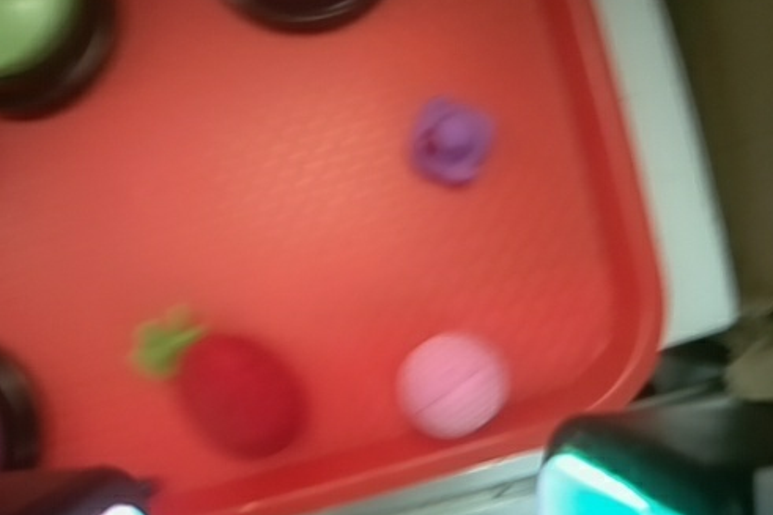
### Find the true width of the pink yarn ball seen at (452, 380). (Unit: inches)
1.7 in

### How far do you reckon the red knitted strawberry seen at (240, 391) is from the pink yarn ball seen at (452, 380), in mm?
81 mm

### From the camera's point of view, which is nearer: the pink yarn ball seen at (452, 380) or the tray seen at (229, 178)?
the pink yarn ball

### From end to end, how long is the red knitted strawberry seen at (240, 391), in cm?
7.1 cm

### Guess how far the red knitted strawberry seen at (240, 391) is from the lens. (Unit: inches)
7.7 in

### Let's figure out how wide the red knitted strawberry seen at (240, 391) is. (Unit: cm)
3.8 cm

